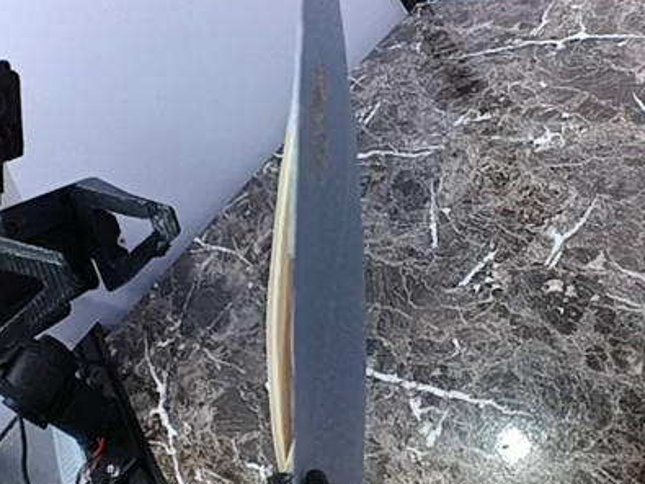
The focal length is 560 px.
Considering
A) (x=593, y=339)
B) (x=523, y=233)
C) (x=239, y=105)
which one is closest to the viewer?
(x=593, y=339)

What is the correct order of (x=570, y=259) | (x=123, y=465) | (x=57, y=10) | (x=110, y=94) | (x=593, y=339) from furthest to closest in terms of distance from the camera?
(x=110, y=94)
(x=57, y=10)
(x=123, y=465)
(x=570, y=259)
(x=593, y=339)

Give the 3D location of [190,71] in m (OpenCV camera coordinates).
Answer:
(-0.183, -0.236, 0.738)

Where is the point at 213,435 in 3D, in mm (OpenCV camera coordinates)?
(-98, 177, 483)

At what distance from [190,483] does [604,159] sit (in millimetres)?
449

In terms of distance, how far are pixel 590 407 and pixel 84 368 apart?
623 millimetres

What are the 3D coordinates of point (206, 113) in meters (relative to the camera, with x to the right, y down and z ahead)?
(-0.164, -0.181, 0.769)

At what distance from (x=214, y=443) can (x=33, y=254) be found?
321 millimetres

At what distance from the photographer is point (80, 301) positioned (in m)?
0.752

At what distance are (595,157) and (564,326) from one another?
6.22 inches

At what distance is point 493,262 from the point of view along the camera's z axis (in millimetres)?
427

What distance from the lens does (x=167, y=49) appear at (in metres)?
0.712

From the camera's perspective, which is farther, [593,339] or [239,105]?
[239,105]

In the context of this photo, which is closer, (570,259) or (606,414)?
(606,414)

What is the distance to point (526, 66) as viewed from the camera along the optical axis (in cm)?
56.0

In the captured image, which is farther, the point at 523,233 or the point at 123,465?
the point at 123,465

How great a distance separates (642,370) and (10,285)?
353 mm

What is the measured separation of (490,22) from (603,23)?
6.80 inches

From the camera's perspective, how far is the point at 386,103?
686mm

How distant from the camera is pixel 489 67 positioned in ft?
1.981

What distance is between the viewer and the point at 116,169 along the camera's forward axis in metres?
0.722

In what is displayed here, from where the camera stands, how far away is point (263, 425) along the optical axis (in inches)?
17.99

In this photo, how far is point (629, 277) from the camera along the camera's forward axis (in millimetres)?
344
